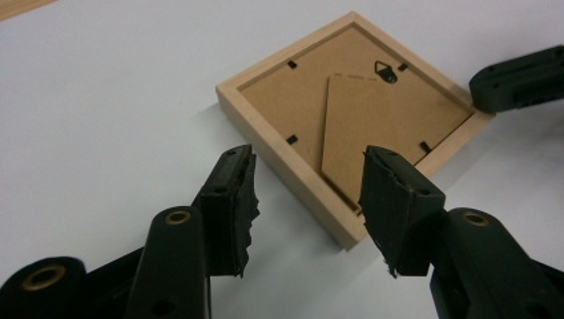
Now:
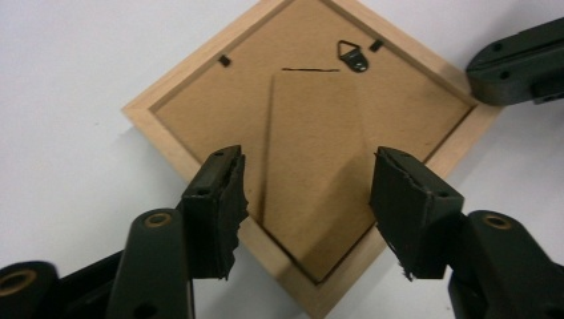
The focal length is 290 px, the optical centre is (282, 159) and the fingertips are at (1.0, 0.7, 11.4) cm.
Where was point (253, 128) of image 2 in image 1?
[312, 111]
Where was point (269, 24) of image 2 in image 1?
[325, 44]
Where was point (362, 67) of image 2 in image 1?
[392, 80]
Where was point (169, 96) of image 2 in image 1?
[251, 82]
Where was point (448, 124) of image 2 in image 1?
[454, 124]
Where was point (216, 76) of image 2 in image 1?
[285, 74]
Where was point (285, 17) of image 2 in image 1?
[337, 42]
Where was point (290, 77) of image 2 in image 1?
[341, 80]
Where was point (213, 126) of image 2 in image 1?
[282, 107]
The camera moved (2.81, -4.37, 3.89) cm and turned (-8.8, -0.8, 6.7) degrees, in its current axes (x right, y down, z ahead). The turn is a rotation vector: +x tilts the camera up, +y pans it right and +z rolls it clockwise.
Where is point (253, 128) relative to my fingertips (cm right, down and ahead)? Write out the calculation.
Match in image 1: (312, 111)
Lens distortion: small
Corrected for the turn = (312, 111) rotated by (8.8, 0.8, -6.7) degrees = (309, 60)
Parallax in y = 60 - 128 = -68 px
Pixels from centre = 60 - 159 = -99 px
Depth = (focal length * move down - pixels from centre * move ahead) / parallax = (290 * (-4.37) - (-99) * 3.89) / (-68) = (-1267.3 - (-385.11)) / (-68) = -882.19 / (-68) = 13.0 cm
Right of the camera = (x - centre x) * depth / focal length = (253 - 282) * 13.0 / 290 = -1.3 cm
Down from the camera = (y - centre y) * depth / focal length = (128 - 159) * 13.0 / 290 = -1.4 cm
Offset = (right, down, depth) - fingertips = (-1.3, -1.4, 13.0) - (1.0, 0.7, 11.4) = (-2.3, -2.1, 1.6) cm
Between the fingers? no
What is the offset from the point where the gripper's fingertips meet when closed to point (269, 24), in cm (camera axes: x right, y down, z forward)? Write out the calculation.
Match in image 1: (325, 44)
Lens distortion: small
Corrected for the turn = (325, 44) rotated by (8.8, 0.8, -6.7) degrees = (315, -17)
Parallax in x = 315 - 269 = 46 px
Pixels from centre = 315 - 282 = 33 px
Depth = (focal length * move right - pixels from centre * move ahead) / parallax = (290 * 2.81 - 33 * 3.89) / 46 = (814.9 - 128.37) / 46 = 686.53 / 46 = 14.9 cm
Right of the camera = (x - centre x) * depth / focal length = (269 - 282) * 14.9 / 290 = -0.7 cm
Down from the camera = (y - centre y) * depth / focal length = (24 - 159) * 14.9 / 290 = -6.9 cm
Offset = (right, down, depth) - fingertips = (-0.7, -6.9, 14.9) - (1.0, 0.7, 11.4) = (-1.7, -7.6, 3.5) cm
Between the fingers? no
